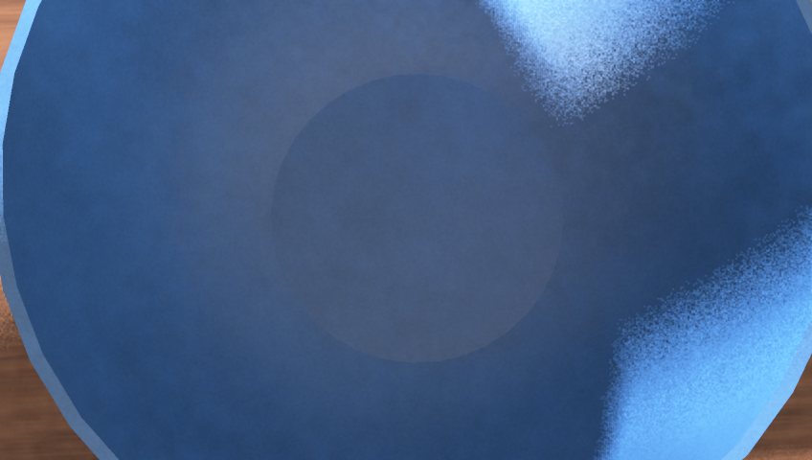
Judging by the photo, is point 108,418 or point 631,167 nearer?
point 108,418

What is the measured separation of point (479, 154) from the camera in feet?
1.46

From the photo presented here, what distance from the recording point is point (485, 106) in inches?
17.54

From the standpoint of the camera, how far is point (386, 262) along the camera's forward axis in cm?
43.9

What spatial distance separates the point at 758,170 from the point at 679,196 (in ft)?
0.09

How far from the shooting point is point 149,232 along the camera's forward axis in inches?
16.62

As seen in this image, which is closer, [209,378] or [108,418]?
[108,418]

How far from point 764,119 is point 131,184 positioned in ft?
0.50

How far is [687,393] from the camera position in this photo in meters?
0.40

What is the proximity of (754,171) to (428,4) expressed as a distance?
95 millimetres

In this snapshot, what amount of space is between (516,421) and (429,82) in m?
0.09

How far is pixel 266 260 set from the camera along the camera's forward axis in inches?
17.26

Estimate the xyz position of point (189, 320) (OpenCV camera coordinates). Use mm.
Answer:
(-53, 22, 423)

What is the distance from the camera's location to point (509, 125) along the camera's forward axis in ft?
1.46

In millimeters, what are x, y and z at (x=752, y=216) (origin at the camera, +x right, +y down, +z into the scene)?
(81, -3, 405)

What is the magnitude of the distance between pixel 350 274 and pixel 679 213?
0.08 meters

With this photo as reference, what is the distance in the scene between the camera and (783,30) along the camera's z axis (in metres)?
0.39

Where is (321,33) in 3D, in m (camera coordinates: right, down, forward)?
(-0.022, -0.050, 0.443)

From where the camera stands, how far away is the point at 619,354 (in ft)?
1.39

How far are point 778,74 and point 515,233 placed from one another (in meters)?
0.08
